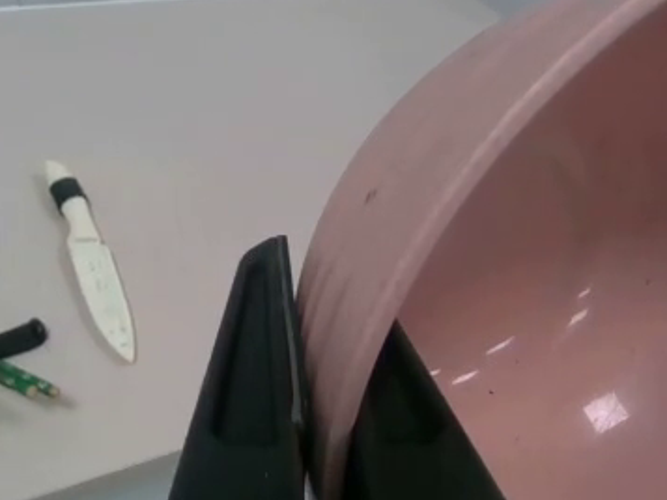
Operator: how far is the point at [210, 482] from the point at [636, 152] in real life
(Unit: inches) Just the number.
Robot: 4.8
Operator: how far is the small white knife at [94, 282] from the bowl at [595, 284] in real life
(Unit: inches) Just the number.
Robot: 12.9
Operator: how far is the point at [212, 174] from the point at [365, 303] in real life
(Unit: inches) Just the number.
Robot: 19.0
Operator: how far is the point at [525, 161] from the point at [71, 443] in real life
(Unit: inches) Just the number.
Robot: 11.2
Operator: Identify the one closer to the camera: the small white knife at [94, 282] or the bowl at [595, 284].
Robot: bowl
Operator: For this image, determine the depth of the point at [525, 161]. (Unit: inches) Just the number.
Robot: 5.5
